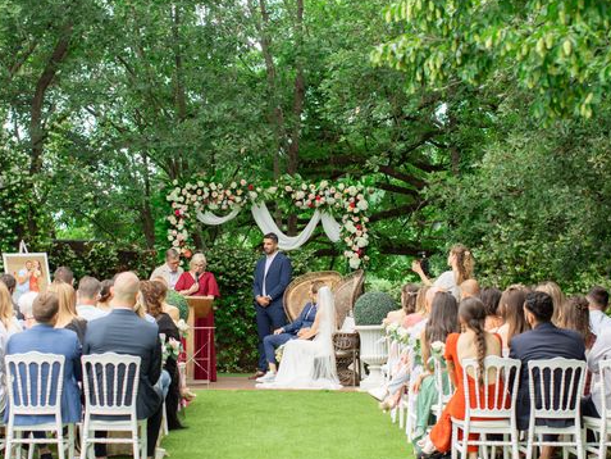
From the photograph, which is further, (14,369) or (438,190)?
(438,190)

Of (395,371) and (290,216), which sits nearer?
(395,371)

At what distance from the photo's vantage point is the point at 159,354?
7.56 meters

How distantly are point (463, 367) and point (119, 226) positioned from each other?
43.5ft

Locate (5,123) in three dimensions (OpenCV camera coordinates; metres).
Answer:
(-4.97, -1.75, 17.11)

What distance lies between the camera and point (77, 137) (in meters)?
17.9

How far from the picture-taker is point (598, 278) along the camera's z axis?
12.2 metres

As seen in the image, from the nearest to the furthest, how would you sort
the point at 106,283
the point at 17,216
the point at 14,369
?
the point at 14,369
the point at 106,283
the point at 17,216

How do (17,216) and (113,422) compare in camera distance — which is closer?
(113,422)

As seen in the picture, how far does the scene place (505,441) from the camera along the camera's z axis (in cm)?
724

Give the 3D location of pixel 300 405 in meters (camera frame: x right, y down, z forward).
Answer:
(-0.06, 1.97, 11.65)

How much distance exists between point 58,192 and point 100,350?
9.64 m

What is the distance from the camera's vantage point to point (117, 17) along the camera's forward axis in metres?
16.8

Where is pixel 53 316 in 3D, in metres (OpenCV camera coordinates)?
(-1.80, 0.62, 7.36)

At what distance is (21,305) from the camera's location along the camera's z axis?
31.0ft

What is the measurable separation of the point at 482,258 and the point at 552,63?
7.72m

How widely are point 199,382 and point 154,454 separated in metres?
6.10

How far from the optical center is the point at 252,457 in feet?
27.5

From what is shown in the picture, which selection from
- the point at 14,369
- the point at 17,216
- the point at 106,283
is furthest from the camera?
the point at 17,216

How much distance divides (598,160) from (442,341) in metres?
3.72

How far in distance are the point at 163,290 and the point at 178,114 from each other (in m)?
8.77

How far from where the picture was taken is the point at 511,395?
7.16 meters

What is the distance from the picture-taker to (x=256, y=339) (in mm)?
16124
